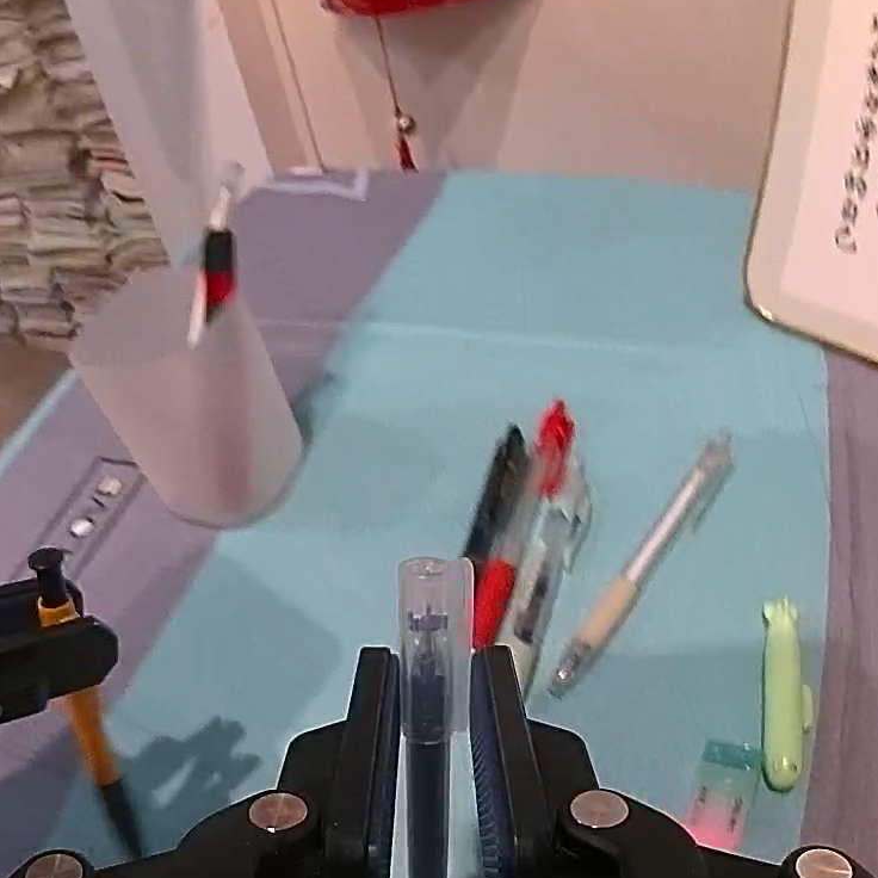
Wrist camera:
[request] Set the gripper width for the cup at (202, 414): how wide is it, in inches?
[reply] Maybe 2.8 inches.
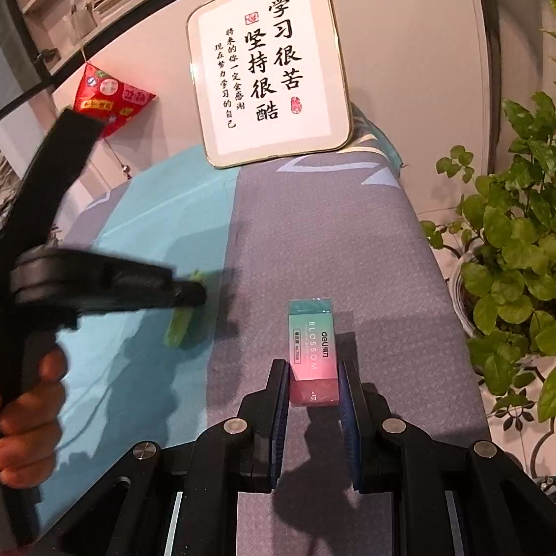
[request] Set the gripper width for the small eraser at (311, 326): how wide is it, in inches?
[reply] Maybe 0.8 inches.
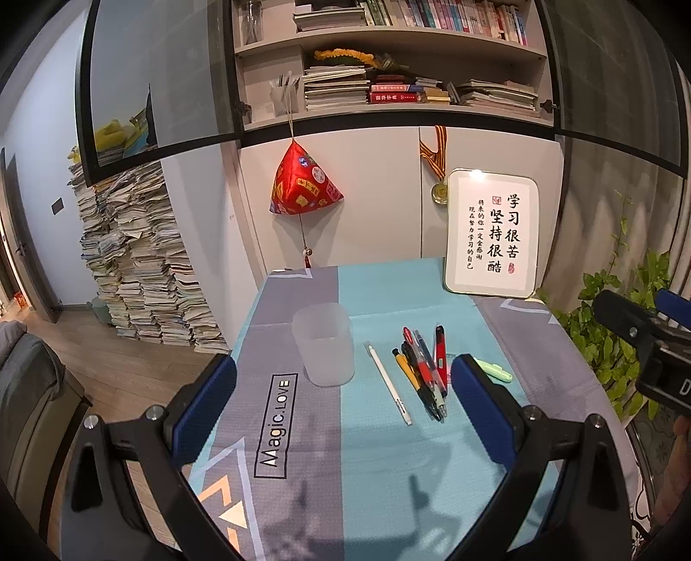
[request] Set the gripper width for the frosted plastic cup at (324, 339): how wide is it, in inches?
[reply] Maybe 2.6 inches.
